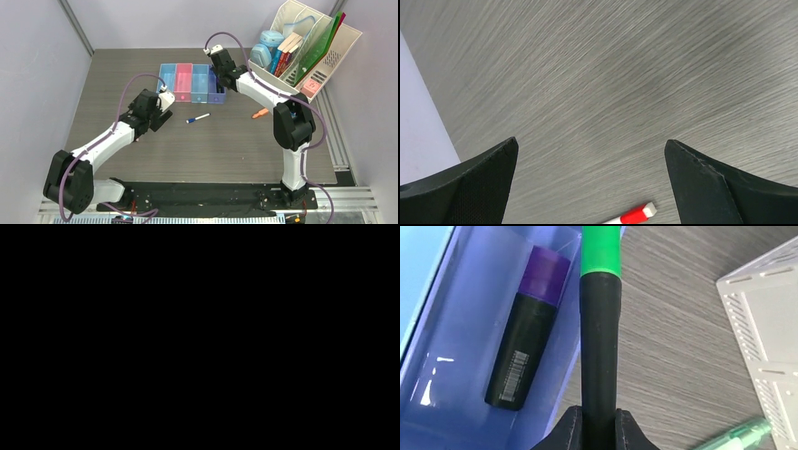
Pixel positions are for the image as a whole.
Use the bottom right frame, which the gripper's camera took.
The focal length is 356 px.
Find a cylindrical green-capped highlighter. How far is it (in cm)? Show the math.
Position in the image: (599, 338)
Edges: (580, 330), (618, 330)
Size in the image = 618 - 580 = 38 px
True size ≈ 1.4 cm
Distance from the camera = focal length * true size / size in the image = 356 * 1.4 / 38 = 13.1 cm
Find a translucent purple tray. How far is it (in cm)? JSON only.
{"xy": [452, 329], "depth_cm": 22.3}
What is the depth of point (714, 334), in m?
0.297
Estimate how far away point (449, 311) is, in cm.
22.2
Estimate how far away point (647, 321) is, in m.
0.274
